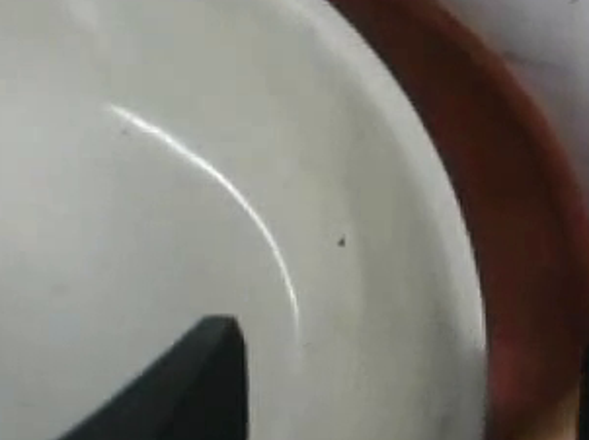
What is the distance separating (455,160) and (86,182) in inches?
2.42

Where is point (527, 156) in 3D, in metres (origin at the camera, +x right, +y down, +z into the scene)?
(0.037, -0.010, 0.150)

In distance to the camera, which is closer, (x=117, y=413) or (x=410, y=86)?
(x=117, y=413)

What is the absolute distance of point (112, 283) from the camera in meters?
0.169

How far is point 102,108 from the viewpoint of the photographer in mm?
159

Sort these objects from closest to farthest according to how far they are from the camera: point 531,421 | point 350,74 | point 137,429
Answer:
point 137,429 → point 350,74 → point 531,421

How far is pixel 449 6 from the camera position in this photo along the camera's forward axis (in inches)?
6.74

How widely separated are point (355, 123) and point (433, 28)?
0.038 meters

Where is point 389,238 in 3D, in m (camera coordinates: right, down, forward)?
(0.013, 0.003, 0.131)

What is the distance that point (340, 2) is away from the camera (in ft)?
0.515

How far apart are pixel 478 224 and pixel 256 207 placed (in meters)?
0.036

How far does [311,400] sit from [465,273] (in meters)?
0.048

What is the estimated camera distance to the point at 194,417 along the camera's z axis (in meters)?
0.096

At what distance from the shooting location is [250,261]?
0.161 m

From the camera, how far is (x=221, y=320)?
0.118 m

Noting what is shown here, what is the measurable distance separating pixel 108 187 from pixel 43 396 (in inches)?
1.52

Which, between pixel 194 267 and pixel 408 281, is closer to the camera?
pixel 408 281

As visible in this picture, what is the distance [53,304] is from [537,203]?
0.276ft

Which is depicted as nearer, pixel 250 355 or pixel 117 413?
pixel 117 413

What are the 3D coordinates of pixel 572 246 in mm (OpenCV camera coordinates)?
(44, 4, 149)

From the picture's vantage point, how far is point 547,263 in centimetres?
14.9

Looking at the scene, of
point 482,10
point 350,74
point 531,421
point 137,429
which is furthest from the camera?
point 482,10

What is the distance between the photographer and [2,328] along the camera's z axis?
0.570 ft
